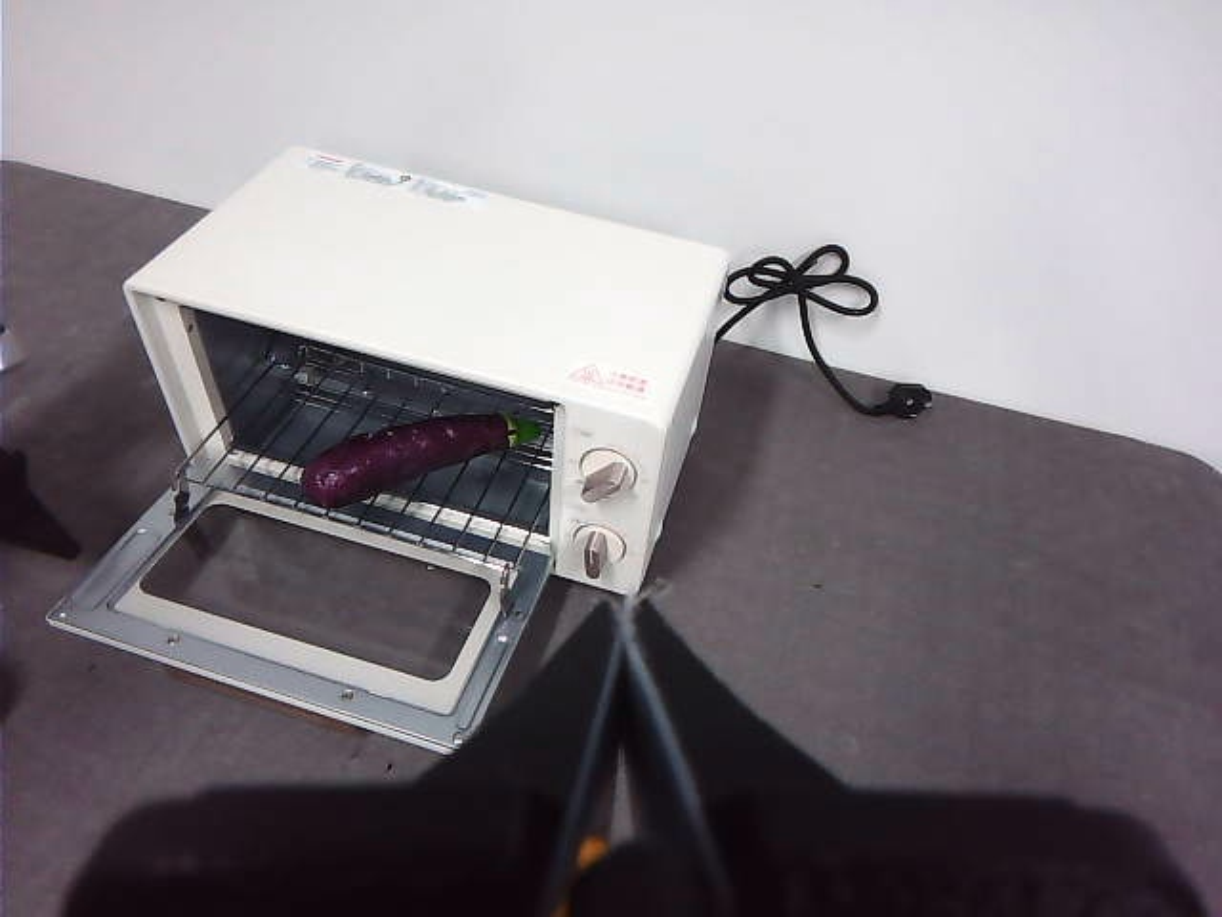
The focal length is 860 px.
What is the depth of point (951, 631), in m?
0.68
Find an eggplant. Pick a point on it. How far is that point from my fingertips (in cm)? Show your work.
Where the fingertips would meet: at (625, 622), depth ≈ 13.4 cm
Eggplant: at (405, 461), depth ≈ 59.3 cm
Forward = object depth - fingertip depth = 59.3 - 13.4 = 45.9 cm
Right of the fingertips ≈ -15.1 cm
Down from the fingertips ≈ -2.2 cm
Distance = √(forward² + right² + down²) = √(45.9² + (-15.1)² + (-2.2)²) = 48.4 cm
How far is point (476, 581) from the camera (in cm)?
66.0
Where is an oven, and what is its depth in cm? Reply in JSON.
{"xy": [442, 268], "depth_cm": 59.7}
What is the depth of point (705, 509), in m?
0.74
